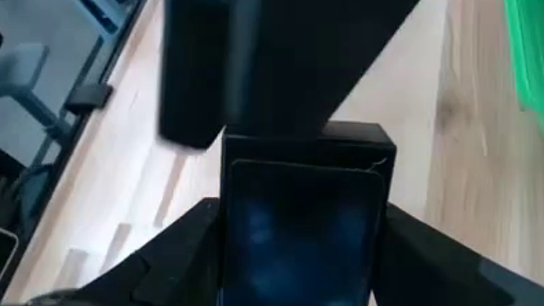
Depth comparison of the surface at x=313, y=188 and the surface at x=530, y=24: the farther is the surface at x=530, y=24.
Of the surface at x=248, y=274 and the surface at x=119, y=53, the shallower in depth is the surface at x=248, y=274.
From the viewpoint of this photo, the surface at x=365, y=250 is 93 mm away.
